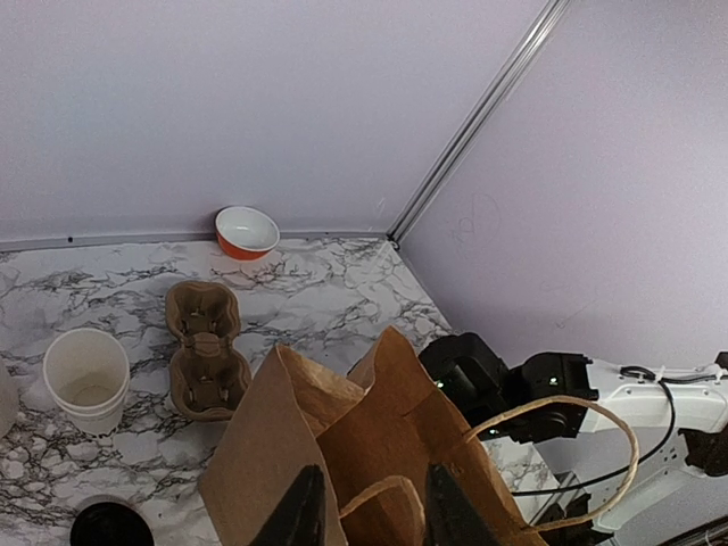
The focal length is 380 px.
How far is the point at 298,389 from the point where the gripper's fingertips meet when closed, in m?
0.132

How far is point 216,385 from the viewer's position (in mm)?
470

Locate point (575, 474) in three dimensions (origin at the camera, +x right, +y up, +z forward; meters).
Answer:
(0.443, -0.423, 0.681)

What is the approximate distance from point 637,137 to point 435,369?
23.43 inches

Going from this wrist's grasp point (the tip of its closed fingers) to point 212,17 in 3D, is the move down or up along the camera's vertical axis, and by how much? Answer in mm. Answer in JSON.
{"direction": "up", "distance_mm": 399}

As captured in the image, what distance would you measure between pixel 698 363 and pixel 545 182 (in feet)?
1.534

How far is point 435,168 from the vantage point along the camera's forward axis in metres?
0.887

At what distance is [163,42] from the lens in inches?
15.23

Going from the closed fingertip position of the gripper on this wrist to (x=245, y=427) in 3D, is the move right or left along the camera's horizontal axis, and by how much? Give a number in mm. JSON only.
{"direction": "left", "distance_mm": 83}

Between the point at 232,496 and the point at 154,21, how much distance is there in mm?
535

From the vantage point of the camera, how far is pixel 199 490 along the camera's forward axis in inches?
14.44

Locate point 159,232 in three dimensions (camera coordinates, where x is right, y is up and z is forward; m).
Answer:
(-0.377, 0.085, 0.614)

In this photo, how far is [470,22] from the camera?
1.940 ft

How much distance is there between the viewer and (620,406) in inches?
11.65

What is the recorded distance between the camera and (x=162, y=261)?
56.9 centimetres

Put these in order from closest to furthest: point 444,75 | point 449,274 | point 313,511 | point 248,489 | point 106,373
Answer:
point 313,511
point 248,489
point 106,373
point 444,75
point 449,274

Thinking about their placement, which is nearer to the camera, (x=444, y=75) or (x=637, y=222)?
(x=637, y=222)

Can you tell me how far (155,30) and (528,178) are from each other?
0.720 metres

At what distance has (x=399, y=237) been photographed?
3.292 ft

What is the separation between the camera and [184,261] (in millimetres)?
595

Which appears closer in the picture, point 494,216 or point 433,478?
point 433,478

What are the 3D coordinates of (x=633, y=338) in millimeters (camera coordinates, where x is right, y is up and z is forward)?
(491, -109, 600)

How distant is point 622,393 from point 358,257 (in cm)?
62.5

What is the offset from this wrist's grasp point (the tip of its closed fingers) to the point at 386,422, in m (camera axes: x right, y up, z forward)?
(0.010, -0.044, 0.157)

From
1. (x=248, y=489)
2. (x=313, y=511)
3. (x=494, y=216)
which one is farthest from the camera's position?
(x=494, y=216)

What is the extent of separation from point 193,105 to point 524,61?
66.5 centimetres

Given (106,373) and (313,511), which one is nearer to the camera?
(313,511)
